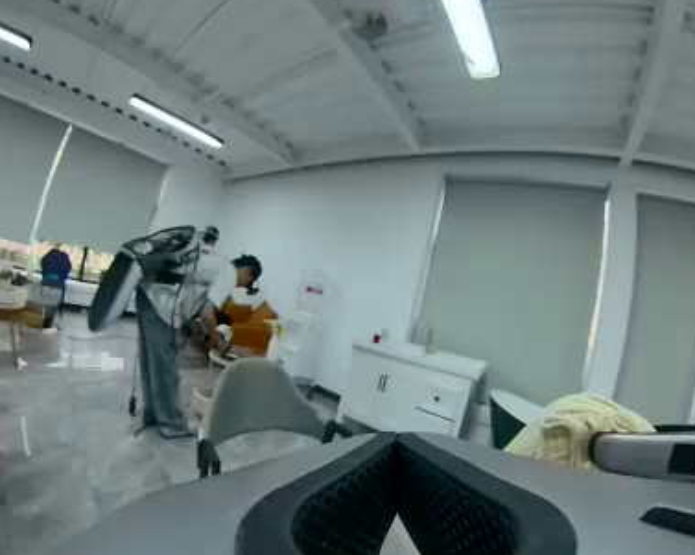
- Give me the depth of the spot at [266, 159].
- 4.20 meters.
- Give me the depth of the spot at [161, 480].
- 1.10 meters.
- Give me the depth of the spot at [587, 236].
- 1.86 meters.
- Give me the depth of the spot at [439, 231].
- 2.64 meters.
